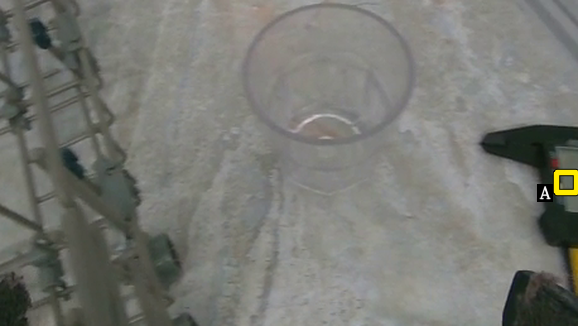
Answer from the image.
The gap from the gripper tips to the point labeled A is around 24.9 centimeters.
